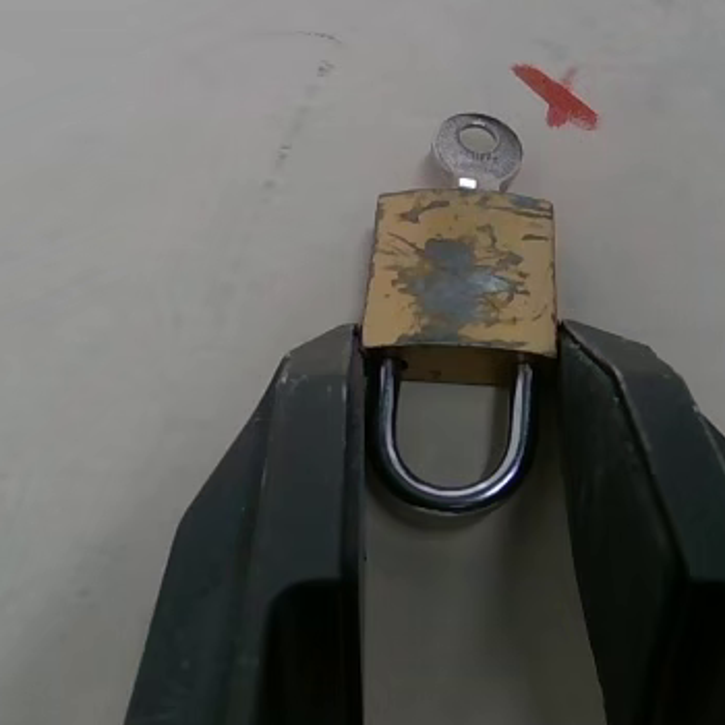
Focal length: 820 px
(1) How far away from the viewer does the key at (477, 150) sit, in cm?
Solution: 11.0 cm.
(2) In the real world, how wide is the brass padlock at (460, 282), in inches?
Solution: 0.9 in.
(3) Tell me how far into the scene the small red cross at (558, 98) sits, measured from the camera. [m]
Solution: 0.119 m.
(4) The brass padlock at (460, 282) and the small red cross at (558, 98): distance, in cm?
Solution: 4.0 cm.
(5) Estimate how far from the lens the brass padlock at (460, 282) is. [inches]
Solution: 3.7 in.
